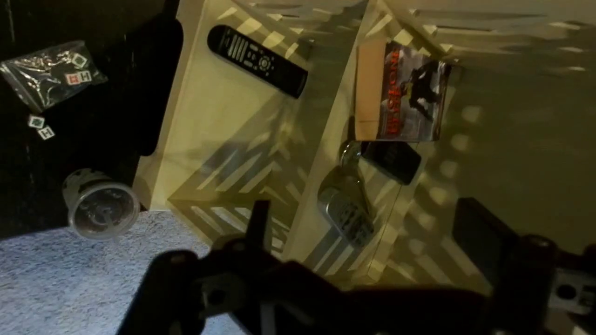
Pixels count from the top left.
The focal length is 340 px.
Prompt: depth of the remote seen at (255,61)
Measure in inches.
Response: The depth is 24.5 inches.

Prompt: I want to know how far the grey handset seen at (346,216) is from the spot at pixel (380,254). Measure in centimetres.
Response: The distance is about 17.5 centimetres.

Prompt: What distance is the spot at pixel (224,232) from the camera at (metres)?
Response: About 0.547 metres.

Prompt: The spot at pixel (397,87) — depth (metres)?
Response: The depth is 0.381 metres.

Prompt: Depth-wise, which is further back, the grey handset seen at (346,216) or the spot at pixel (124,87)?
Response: the spot at pixel (124,87)

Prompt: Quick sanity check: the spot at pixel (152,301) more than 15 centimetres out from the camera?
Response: No

